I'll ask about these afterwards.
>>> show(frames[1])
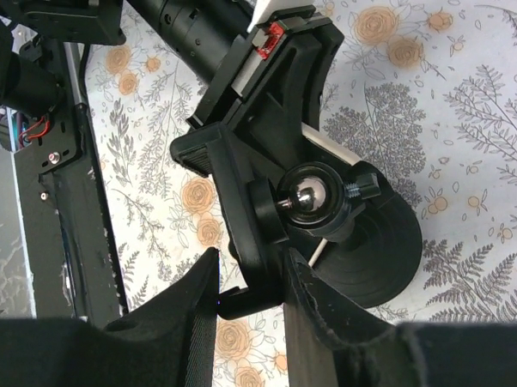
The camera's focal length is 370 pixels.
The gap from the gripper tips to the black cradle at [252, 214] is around 2.0 cm.
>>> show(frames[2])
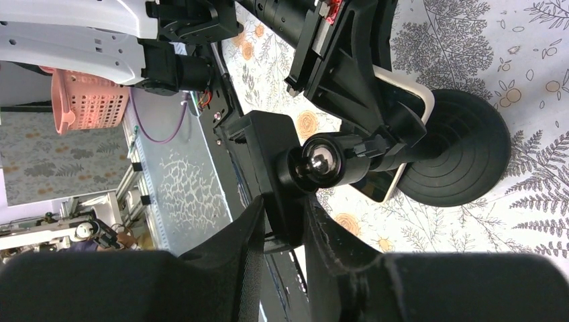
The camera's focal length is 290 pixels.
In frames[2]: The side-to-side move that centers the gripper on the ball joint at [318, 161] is 1.5 cm right.
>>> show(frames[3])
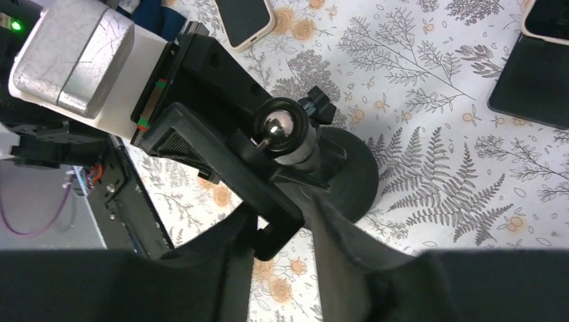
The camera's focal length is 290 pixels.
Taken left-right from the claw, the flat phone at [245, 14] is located 6.0 cm left.
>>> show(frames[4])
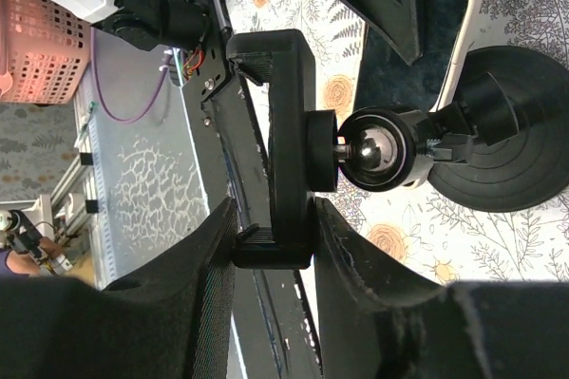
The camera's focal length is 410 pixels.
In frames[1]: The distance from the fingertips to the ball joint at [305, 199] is 3.2 cm.
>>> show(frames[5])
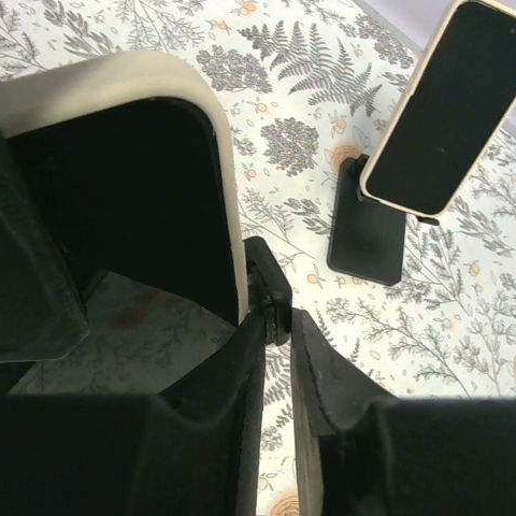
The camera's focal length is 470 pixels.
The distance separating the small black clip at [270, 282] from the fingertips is 2.2 cm.
